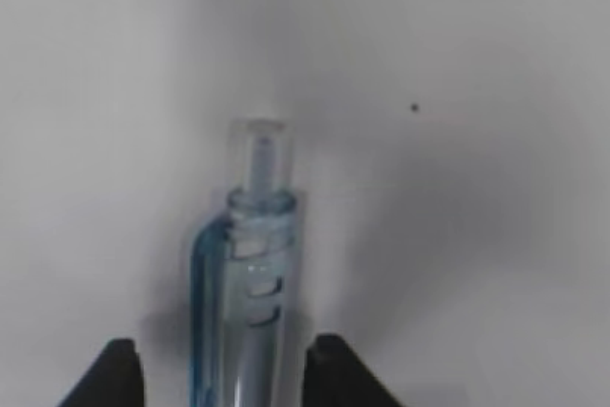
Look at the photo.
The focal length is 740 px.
What's the end-effector-frame vertical offset between the gripper's line and the pen located at (x=250, y=321), in m? Use a full sentence. In the wrist view, the vertical jog that puts the tool tip in line with the pen located at (x=250, y=321) is 0.008 meters up.
How much do the fingers need to go left or right to get in line with the pen located at (x=250, y=321), in m? Use a full sentence. Lining my fingers up with the pen located at (x=250, y=321) takes a sideways move of 0.005 meters right.
Work out how far the pen located at (x=250, y=321) is from the camera's viewpoint. Give it in m. Use a full sentence. The pen located at (x=250, y=321) lies at roughly 0.117 meters from the camera.
